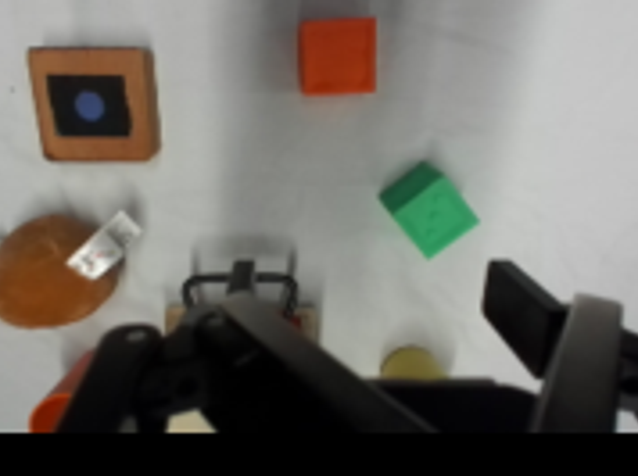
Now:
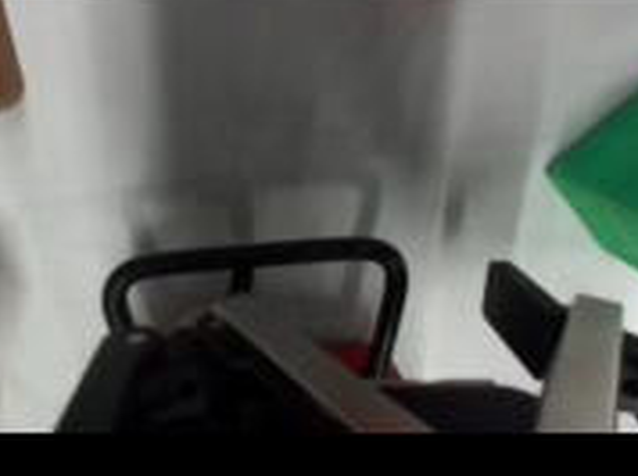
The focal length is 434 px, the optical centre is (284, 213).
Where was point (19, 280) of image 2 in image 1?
[144, 225]
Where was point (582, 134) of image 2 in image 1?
[393, 182]
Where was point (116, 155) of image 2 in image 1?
[192, 175]
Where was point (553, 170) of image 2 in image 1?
[379, 196]
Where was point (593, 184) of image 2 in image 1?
[386, 203]
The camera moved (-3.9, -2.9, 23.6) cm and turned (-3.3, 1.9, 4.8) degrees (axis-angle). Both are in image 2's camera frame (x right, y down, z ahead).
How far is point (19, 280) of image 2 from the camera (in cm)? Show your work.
Same point in image 1: (144, 225)
Lens distortion: small
Without the rotation = (144, 225) rotated by (3.3, -1.9, -4.8) degrees = (129, 212)
Shift in x = 129 - 19 = 110 px
Pixels from centre = 129 - 284 = -155 px
Depth = (focal length * move right - pixels from centre * move ahead) / shift = (434 * (-3.9) - (-155) * 23.6) / 110 = (-1692.6 - (-3658)) / 110 = 1965.4 / 110 = 17.9 cm
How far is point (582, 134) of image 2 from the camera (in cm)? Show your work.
Same point in image 1: (393, 182)
Lens distortion: small
Without the rotation = (393, 182) rotated by (3.3, -1.9, -4.8) degrees = (374, 149)
Shift in x = 374 - 582 = -208 px
Pixels from centre = 374 - 284 = 90 px
Depth = (focal length * move right - pixels from centre * move ahead) / shift = (434 * (-3.9) - 90 * 23.6) / (-208) = (-1692.6 - 2124) / (-208) = -3816.6 / (-208) = 18.3 cm
